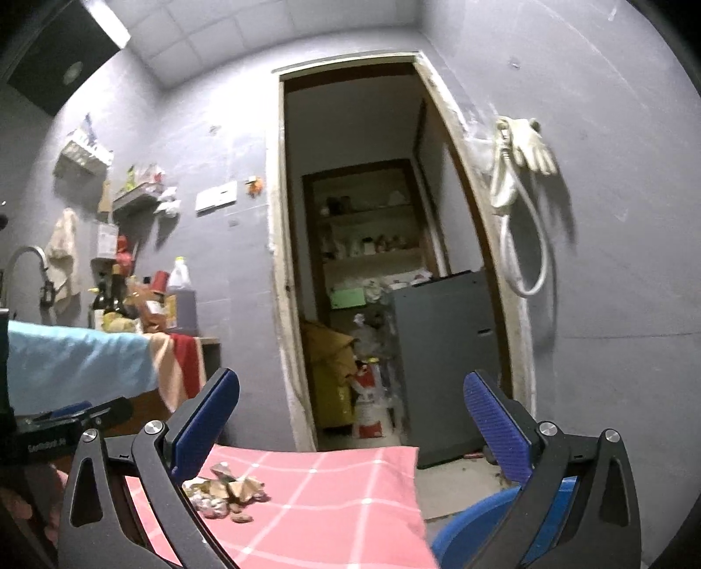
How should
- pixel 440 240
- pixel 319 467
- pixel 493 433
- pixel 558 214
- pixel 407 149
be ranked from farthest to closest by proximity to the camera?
pixel 407 149
pixel 440 240
pixel 558 214
pixel 319 467
pixel 493 433

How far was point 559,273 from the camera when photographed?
61.1 cm

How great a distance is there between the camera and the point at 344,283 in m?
2.079

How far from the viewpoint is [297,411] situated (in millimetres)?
746

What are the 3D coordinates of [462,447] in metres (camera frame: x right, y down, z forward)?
(0.523, 0.707, 0.997)

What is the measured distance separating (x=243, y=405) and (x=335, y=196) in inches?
74.83

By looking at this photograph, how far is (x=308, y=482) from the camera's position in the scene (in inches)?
12.52

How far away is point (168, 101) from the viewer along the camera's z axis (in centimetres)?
101.1

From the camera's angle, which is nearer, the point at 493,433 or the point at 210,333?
the point at 493,433

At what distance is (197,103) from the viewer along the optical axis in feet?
3.185

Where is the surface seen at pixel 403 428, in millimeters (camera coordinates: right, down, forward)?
(279, 686, 1207)

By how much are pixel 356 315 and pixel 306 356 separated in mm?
896

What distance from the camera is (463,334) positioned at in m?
1.083

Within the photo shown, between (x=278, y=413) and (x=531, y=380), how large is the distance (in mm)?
801

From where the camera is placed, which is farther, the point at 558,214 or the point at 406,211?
the point at 406,211

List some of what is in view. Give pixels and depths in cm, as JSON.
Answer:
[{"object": "doorway", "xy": [364, 245], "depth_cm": 213.2}, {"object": "hose", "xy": [544, 254], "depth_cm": 62.2}, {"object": "grey cabinet", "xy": [443, 363], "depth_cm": 106.3}]

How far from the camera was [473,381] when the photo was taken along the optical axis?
0.099 metres

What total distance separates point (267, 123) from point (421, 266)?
155.3cm
